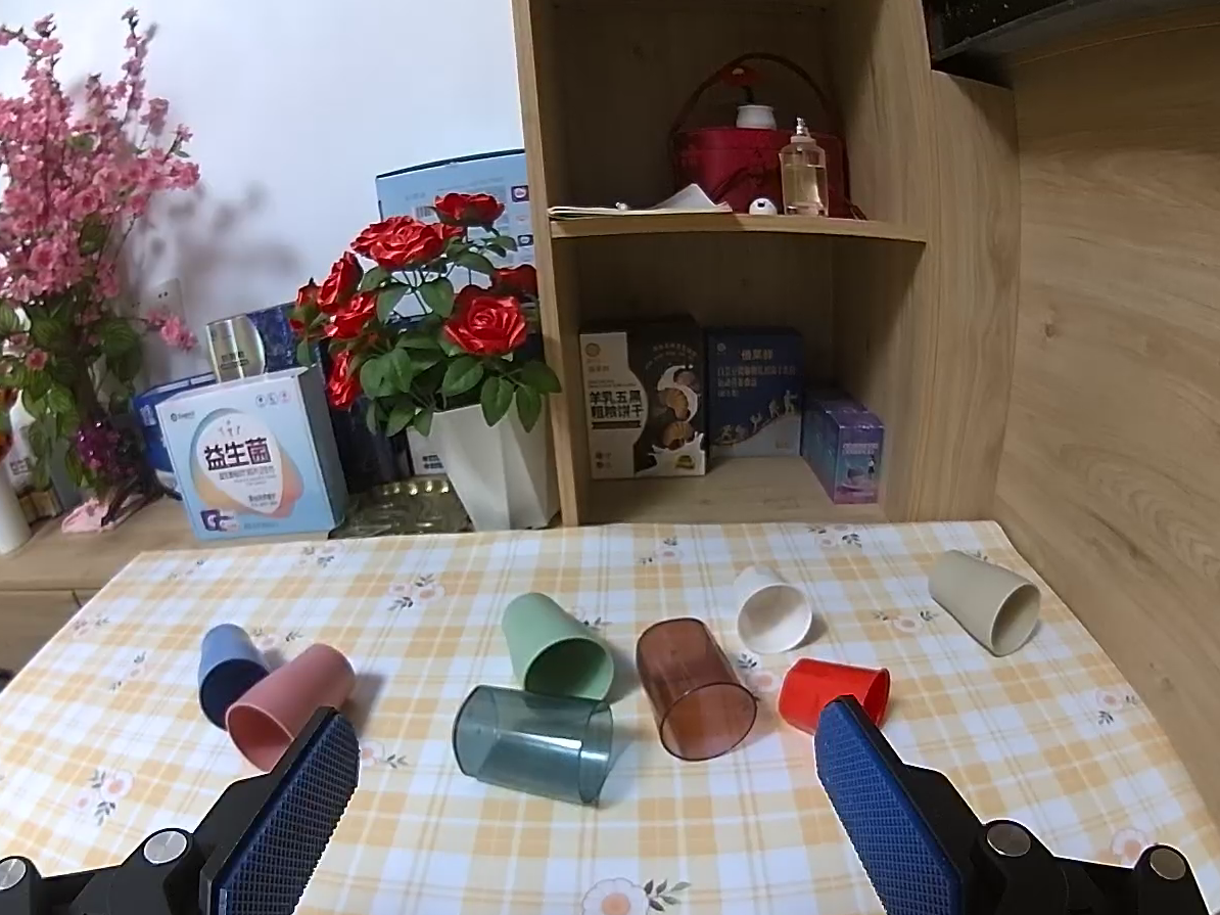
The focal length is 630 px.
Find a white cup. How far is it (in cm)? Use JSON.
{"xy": [776, 613], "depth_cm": 52.3}
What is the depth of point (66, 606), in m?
0.852
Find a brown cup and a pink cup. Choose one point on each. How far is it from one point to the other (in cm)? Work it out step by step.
Brown cup: at (702, 706), depth ≈ 40.6 cm
Pink cup: at (282, 716), depth ≈ 39.7 cm
Difference in the image plane ≈ 29.0 cm
Depth difference = 40.6 - 39.7 = 0.9 cm
Total distance = √(difference in the image plane² + depth difference²) = √(29.0² + 0.9²) = 29.0 cm
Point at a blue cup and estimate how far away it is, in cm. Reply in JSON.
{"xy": [231, 665], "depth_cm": 46.7}
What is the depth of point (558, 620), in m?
0.475
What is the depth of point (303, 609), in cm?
63.4
